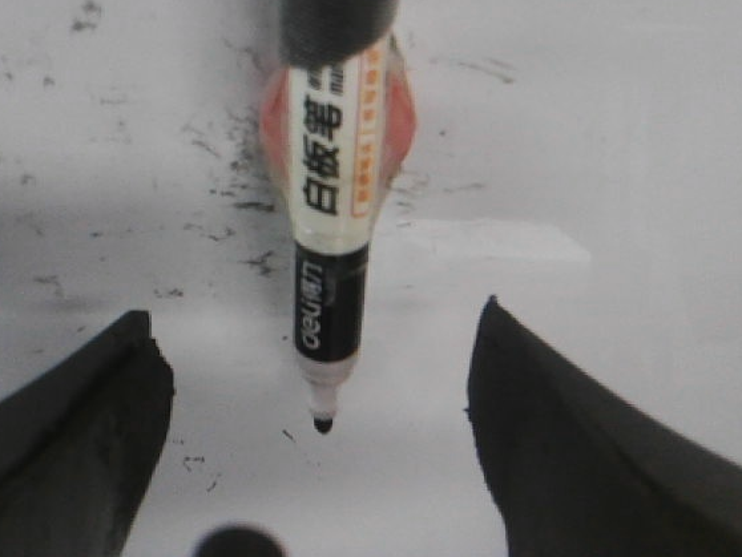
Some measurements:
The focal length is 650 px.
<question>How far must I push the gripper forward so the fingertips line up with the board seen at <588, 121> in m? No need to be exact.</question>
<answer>0.03 metres</answer>
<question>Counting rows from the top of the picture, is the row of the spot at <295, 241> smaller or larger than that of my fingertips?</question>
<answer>Smaller</answer>
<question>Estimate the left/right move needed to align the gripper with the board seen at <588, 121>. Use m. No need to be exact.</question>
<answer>Right 0.05 metres</answer>
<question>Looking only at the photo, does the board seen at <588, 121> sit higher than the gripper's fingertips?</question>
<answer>Yes</answer>
